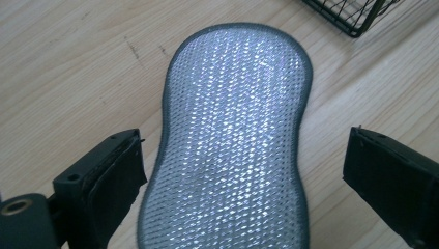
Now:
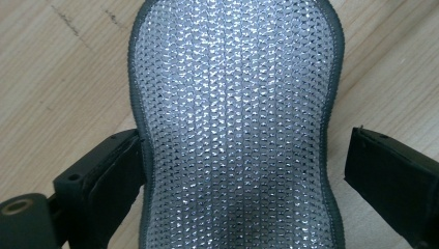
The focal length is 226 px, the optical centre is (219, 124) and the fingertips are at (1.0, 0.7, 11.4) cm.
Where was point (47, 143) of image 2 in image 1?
[94, 126]
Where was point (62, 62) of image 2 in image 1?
[123, 74]
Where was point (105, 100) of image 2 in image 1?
[143, 99]
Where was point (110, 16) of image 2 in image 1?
[161, 49]
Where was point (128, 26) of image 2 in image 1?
[172, 55]
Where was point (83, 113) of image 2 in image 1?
[126, 107]
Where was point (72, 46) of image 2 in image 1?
[132, 64]
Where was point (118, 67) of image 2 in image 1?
[158, 80]
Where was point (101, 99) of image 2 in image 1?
[142, 99]
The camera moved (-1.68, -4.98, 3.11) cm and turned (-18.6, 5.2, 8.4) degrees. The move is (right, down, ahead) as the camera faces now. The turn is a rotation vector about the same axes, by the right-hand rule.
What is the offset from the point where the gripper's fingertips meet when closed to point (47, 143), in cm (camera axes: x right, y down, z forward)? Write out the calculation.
Match in image 1: (94, 126)
Lens distortion: small
Without the rotation = (94, 126) rotated by (18.6, -5.2, -8.4) degrees = (56, 71)
Shift in y = 71 − 143 = -72 px
Pixels from centre = 71 − 124 = -53 px
Depth = (focal length × move down − pixels from centre × move ahead) ÷ shift = (226 × (-4.98) − (-53) × 3.11) ÷ (-72) = (-1125.48 − (-164.83)) ÷ (-72) = -960.65 ÷ (-72) = 13.3 cm
Right of the camera ≈ -10.3 cm
Down from the camera ≈ 1.1 cm
From the fingertips = (right, down, depth) − fingertips = (-10.3, 1.1, 13.3) − (1.0, 0.7, 11.4) = (-11.3, 0.4, 1.9) cm
Would the fingertips close on that exact spot? no
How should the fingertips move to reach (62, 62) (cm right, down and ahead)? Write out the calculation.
Match in image 1: (123, 74)
Lens distortion: small
Without the rotation = (123, 74) rotated by (18.6, -5.2, -8.4) degrees = (69, 3)
Shift in y = 3 − 62 = -59 px
Pixels from centre = 3 − 124 = -121 px
Depth = (focal length × move down − pixels from centre × move ahead) ÷ shift = (226 × (-4.98) − (-121) × 3.11) ÷ (-59) = (-1125.48 − (-376.31)) ÷ (-59) = -749.17 ÷ (-59) = 12.7 cm
Right of the camera = (x − centre x) × depth ÷ focal length = (62 − 219) × 12.7 ÷ 226 = -8.8 cm
Down from the camera = (y − centre y) × depth ÷ focal length = (62 − 124) × 12.7 ÷ 226 = -3.5 cm
From the fingertips = (right, down, depth) − fingertips = (-8.8, -3.5, 12.7) − (1.0, 0.7, 11.4) = (-9.8, -4.2, 1.3) cm
Would the fingertips close on that exact spot? no
